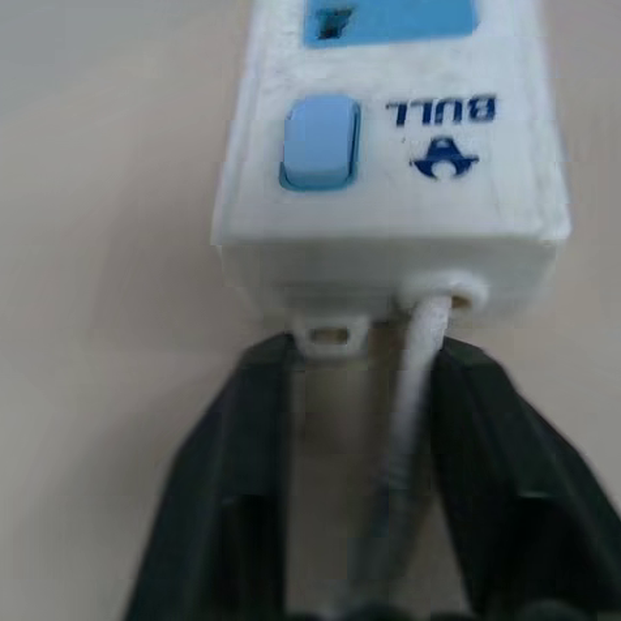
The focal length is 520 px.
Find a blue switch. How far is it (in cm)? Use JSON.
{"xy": [321, 125], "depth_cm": 9.3}
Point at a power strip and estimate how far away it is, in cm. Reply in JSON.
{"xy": [393, 174], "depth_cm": 9.0}
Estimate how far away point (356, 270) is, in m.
0.091
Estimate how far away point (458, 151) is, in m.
0.090
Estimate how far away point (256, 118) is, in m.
0.101
